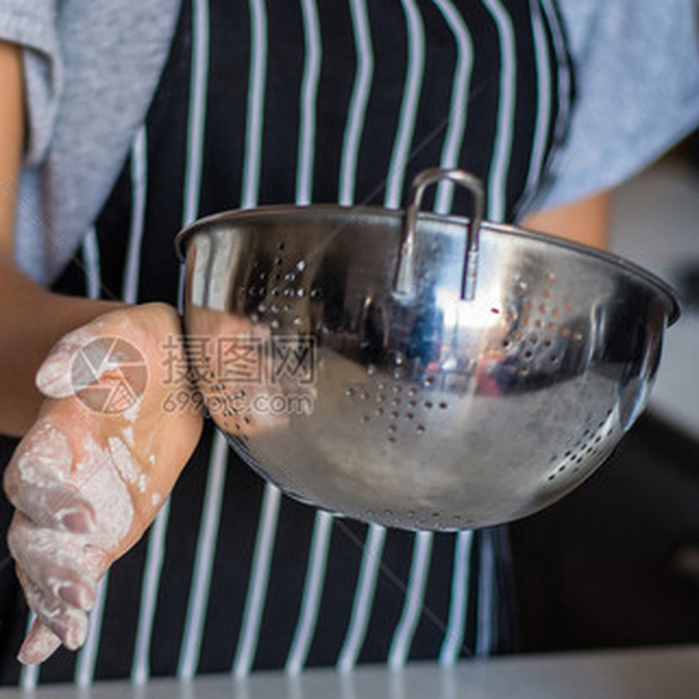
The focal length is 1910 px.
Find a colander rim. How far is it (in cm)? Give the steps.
Pixel: (440, 221)
Edge pixels: (188, 225), (671, 286)
Apparent size = √((671 − 188)² + (286 − 225)²) = 487 px
Physical size ≈ 22.4 cm
Distance = focal length × physical size / apparent size = 1910 × 22.4 / 487 = 87.9 cm
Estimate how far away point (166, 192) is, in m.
1.24
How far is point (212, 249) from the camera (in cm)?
91.1
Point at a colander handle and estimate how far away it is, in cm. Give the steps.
Pixel: (473, 229)
Edge pixels: (410, 295), (454, 168)
Apparent size = √((454 − 410)² + (295 − 168)²) = 134 px
Physical size ≈ 5.8 cm
Distance = focal length × physical size / apparent size = 1910 × 5.8 / 134 = 82.7 cm
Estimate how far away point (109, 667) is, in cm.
123.6
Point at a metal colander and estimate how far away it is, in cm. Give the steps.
Pixel: (414, 358)
Edge pixels: (184, 327), (650, 384)
Apparent size = √((650 − 184)² + (384 − 327)²) = 469 px
Physical size ≈ 21.5 cm
Distance = focal length × physical size / apparent size = 1910 × 21.5 / 469 = 87.6 cm
